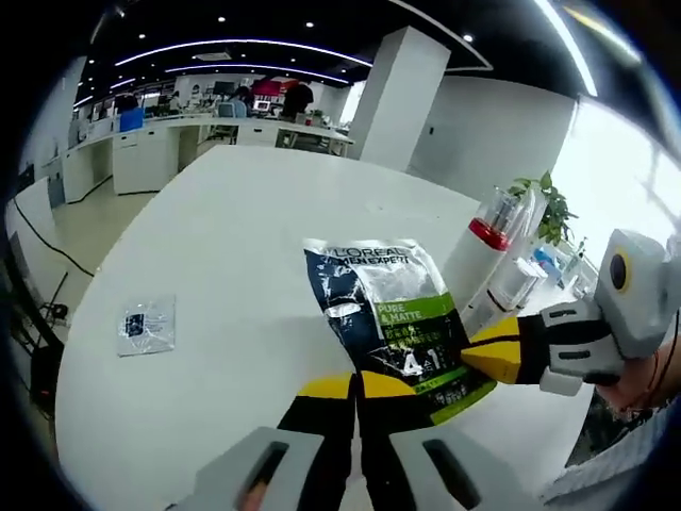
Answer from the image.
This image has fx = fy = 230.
Give me the depth of the point at x=260, y=99. (in cm) Round it. About 309 centimeters
Quick one: depth of the point at x=283, y=203 (cm)? Round it. About 37 centimeters
How far are the point at x=424, y=366 and the point at x=372, y=335 from each other (cm)? Round it. About 4 centimeters
what is distance of the point at x=378, y=278 to the camera
(in cm) Round it. About 16 centimeters
What depth would a depth sensor at the camera report for the point at x=372, y=335 (cm)? Round it. About 13 centimeters
